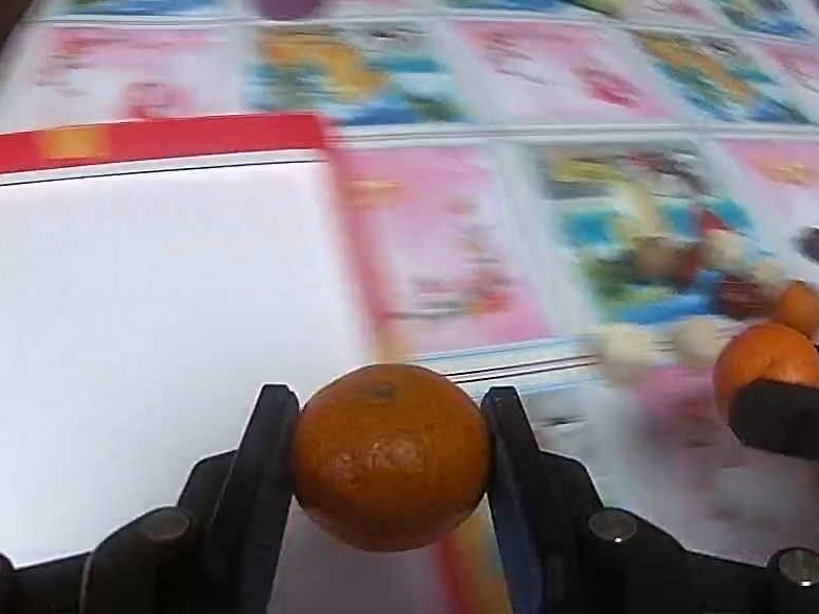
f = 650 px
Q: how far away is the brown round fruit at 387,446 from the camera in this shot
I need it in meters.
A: Somewhere near 0.103 m.
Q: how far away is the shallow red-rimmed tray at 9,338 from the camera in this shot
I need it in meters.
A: Somewhere near 0.217 m.
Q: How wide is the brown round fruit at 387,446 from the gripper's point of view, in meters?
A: Probably around 0.035 m.
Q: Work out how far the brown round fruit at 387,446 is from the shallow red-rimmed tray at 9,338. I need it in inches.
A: Roughly 7.3 in in a straight line.
